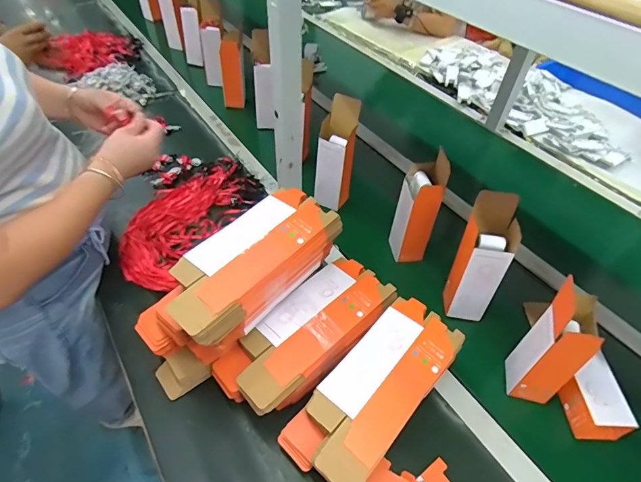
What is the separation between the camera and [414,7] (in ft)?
5.668

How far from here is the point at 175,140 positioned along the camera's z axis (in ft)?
3.660

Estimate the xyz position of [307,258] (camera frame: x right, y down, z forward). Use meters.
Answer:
(-0.019, 0.028, 0.613)

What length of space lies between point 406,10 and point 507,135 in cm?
88.2

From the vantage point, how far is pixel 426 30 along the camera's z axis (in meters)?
1.789

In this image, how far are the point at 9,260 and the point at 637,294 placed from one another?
1843mm

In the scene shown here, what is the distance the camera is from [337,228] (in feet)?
2.095

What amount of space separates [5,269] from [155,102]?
90.8 centimetres

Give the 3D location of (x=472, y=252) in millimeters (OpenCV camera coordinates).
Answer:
(241, 19, 626)

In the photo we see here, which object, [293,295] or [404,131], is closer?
[293,295]

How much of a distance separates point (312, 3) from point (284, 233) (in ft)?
5.998

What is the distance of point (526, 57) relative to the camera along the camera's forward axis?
3.461ft

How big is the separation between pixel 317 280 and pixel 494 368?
0.404m

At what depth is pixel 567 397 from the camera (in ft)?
2.016

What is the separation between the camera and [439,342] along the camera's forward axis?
586 millimetres

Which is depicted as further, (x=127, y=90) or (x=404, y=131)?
(x=404, y=131)

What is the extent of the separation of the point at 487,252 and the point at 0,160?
70.1 centimetres

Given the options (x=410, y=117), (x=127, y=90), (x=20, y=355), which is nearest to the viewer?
(x=20, y=355)

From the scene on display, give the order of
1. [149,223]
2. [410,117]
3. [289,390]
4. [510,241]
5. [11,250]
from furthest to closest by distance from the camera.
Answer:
[410,117] > [149,223] > [510,241] > [289,390] > [11,250]

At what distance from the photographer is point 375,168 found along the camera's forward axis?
1.149 metres

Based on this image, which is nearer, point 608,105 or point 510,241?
point 510,241

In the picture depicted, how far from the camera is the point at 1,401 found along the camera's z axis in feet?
4.370

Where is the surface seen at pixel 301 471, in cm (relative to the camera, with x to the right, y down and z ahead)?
(-2.7, 32.0, 55.1)
